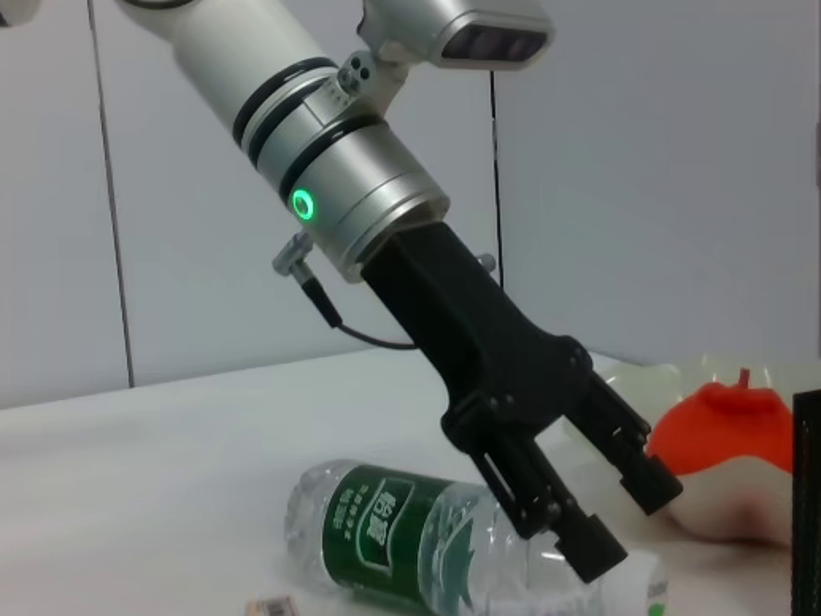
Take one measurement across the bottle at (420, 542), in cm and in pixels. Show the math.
Physical span ≈ 17.7 cm
Edge pixels: (288, 509), (666, 603)
Span in the image = √((666 - 288)² + (603 - 509)²) = 390 px
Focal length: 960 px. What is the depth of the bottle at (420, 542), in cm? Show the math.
Distance = focal length · physical span / span in the image = 960 · 17.7 / 390 = 43.6 cm
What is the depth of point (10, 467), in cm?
69.8
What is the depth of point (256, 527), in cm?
56.7
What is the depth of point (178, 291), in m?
0.922
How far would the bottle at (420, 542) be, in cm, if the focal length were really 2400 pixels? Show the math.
Distance = focal length · physical span / span in the image = 2400 · 17.7 / 390 = 108.9 cm
